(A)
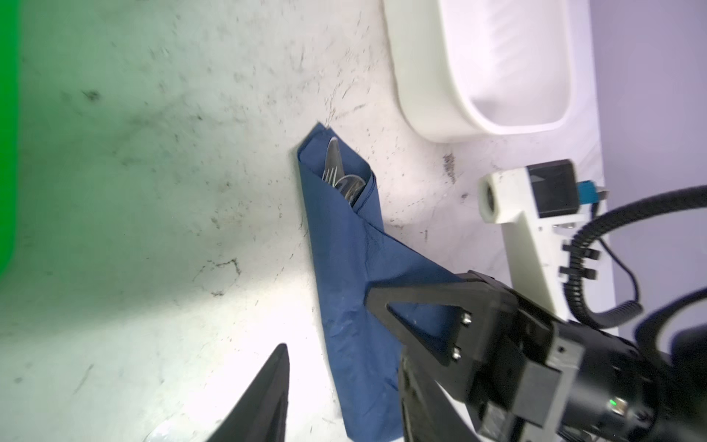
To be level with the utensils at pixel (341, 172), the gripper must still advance 120 mm.
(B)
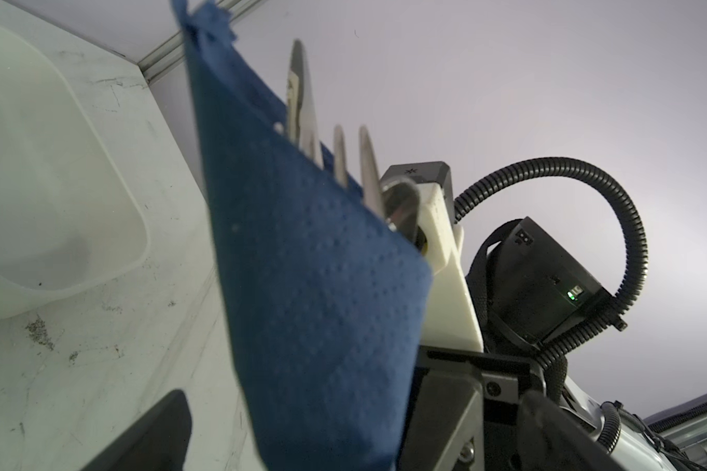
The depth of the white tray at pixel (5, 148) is 347 mm.
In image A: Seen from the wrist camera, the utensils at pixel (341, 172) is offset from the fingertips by 2 mm to the left.
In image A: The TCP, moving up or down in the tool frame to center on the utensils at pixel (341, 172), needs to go 32 mm up.
